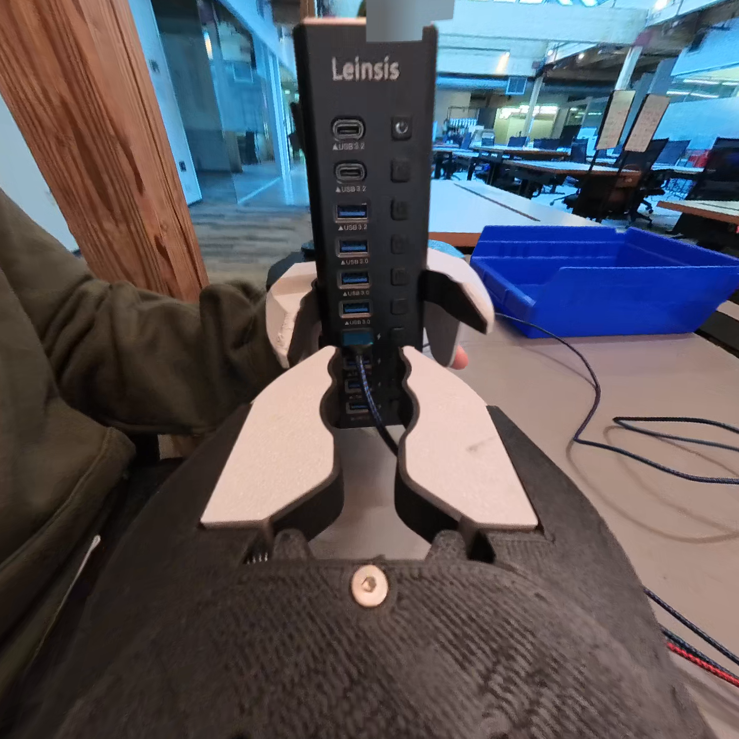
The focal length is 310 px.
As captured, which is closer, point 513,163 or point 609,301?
point 609,301

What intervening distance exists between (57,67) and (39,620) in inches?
29.77

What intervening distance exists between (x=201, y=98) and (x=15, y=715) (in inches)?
236.08

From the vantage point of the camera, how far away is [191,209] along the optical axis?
4293mm

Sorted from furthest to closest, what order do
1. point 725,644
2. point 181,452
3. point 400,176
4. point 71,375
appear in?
point 181,452 → point 71,375 → point 725,644 → point 400,176

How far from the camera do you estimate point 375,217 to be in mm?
130

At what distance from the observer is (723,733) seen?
0.471ft

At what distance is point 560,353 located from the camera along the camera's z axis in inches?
15.84

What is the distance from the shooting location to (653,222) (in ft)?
14.09

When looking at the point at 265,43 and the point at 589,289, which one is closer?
the point at 589,289

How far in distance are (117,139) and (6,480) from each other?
26.17 inches

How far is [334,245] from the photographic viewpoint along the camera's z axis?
0.13 metres

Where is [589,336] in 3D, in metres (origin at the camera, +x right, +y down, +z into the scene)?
(0.311, -0.046, 0.438)

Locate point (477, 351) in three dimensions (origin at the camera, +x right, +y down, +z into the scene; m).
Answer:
(0.138, -0.023, 0.397)

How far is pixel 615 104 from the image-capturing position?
6.847 ft

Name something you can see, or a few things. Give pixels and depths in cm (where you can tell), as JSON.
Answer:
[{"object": "black hub", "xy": [366, 224], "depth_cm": 13.1}, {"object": "braided usb cable", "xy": [368, 396]}, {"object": "wooden post", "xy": [92, 132], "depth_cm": 53.8}, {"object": "desk", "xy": [659, 552], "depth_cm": 20.7}, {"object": "olive sleeve", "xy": [120, 340], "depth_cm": 24.7}, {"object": "blue bin", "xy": [607, 280], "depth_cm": 37.2}]

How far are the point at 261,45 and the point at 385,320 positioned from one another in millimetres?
6895

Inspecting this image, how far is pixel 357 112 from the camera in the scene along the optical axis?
11.3cm
